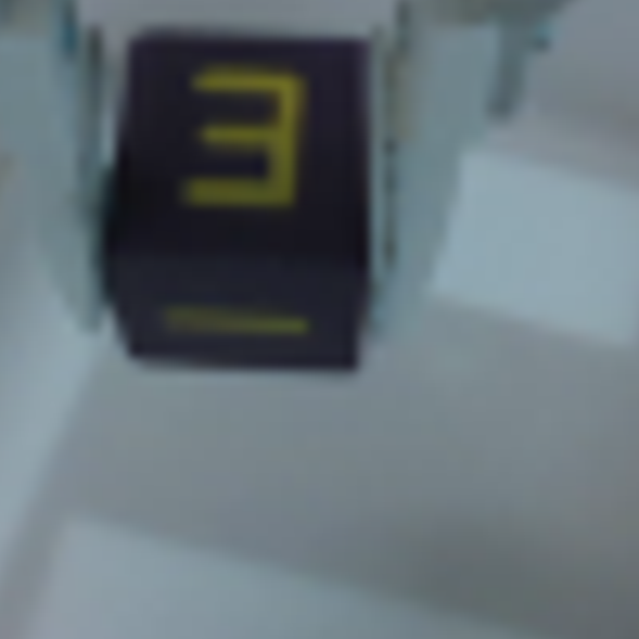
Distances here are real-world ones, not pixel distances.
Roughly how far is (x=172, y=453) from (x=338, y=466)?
3.6 centimetres

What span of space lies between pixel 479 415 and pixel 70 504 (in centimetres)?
9.2

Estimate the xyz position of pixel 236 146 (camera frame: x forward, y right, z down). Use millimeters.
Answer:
(199, -12, -26)

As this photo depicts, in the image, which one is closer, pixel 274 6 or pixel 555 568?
pixel 555 568

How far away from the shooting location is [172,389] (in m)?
0.300

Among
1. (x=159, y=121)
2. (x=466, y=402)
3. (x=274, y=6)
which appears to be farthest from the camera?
(x=274, y=6)

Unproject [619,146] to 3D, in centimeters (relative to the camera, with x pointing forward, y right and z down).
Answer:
(35.2, 7.8, -4.5)

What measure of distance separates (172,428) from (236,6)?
0.115 meters

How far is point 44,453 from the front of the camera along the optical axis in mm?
289

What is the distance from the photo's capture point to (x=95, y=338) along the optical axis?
0.305 m

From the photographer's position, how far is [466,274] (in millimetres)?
325

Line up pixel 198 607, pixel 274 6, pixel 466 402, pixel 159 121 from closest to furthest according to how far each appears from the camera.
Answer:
pixel 159 121 → pixel 198 607 → pixel 466 402 → pixel 274 6

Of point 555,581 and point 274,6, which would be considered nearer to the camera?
point 555,581

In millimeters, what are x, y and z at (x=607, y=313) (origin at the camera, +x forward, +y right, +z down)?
(323, 68, -2)

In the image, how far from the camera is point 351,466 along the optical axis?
0.295 meters

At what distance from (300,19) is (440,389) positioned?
10.7 cm

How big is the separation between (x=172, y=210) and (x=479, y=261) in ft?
0.477

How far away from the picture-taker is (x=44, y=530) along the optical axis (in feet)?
0.918

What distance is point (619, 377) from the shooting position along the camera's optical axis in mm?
313

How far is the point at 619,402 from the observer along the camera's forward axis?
310 mm

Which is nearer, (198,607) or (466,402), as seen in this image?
(198,607)

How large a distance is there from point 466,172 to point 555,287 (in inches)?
1.54

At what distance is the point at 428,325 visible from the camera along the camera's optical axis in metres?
0.316
